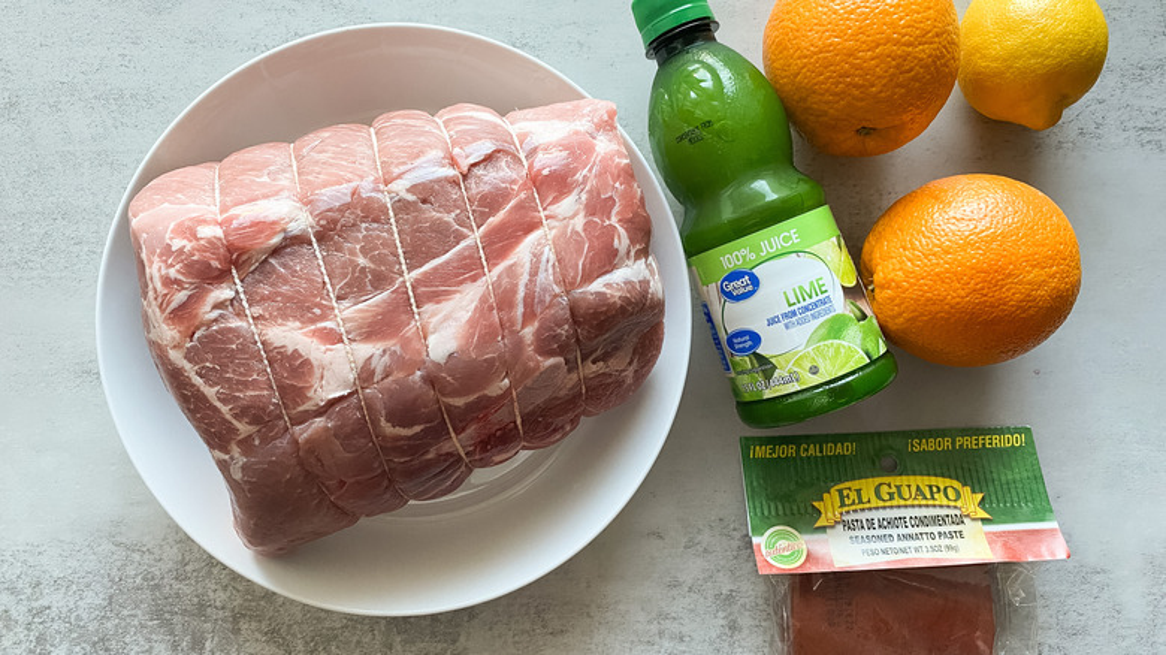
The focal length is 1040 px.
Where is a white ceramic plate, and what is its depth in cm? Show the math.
Location: (492, 500)
Endpoints: (286, 47), (474, 603)
Size in pixels = √((474 - 286)² + (603 - 47)²) = 587 px
Real size ≈ 24.1 cm
Distance from the camera = focal length × real size / size in pixels = 1040 × 24.1 / 587 = 42.7 cm
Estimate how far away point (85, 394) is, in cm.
44.6
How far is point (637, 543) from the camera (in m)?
0.46
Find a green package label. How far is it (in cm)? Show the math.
Location: (897, 501)
Endpoints: (748, 501), (1047, 498)
Size in pixels = √((1047 - 748)² + (501 - 498)²) = 299 px
Real size ≈ 12.8 cm
Distance from the camera = focal length × real size / size in pixels = 1040 × 12.8 / 299 = 44.5 cm
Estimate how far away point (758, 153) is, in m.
0.40
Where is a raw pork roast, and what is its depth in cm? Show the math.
Location: (395, 302)
Endpoints: (162, 374), (646, 226)
Size in pixels = √((646 - 162)² + (374 - 226)²) = 506 px
Real size ≈ 17.8 cm
Distance from the camera = focal length × real size / size in pixels = 1040 × 17.8 / 506 = 36.6 cm
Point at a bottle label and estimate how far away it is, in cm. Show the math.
Location: (787, 307)
Endpoints: (742, 238), (831, 379)
Size in pixels = √((831 - 742)² + (379 - 238)²) = 167 px
Real size ≈ 6.5 cm
Distance from the camera = focal length × real size / size in pixels = 1040 × 6.5 / 167 = 40.5 cm
